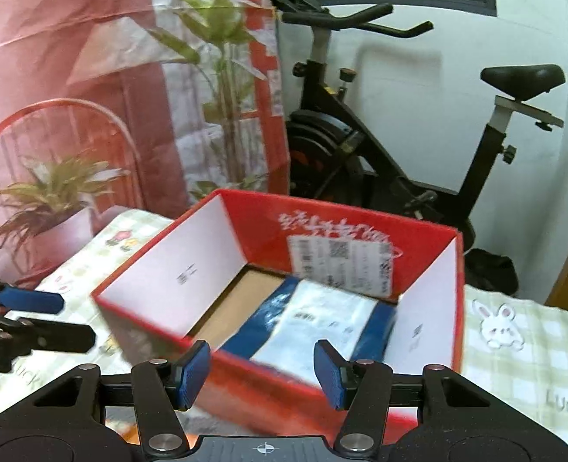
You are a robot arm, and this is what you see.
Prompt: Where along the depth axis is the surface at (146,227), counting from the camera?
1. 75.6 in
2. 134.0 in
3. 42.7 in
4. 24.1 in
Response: 4

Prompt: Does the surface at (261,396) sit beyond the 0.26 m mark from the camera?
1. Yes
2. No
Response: 2

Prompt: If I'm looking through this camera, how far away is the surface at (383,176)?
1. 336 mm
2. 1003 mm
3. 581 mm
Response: 2

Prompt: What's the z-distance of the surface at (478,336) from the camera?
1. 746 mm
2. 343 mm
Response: 2

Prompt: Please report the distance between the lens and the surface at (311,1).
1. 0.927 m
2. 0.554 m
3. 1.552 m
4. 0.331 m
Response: 1

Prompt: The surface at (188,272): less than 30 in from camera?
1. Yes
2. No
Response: 1

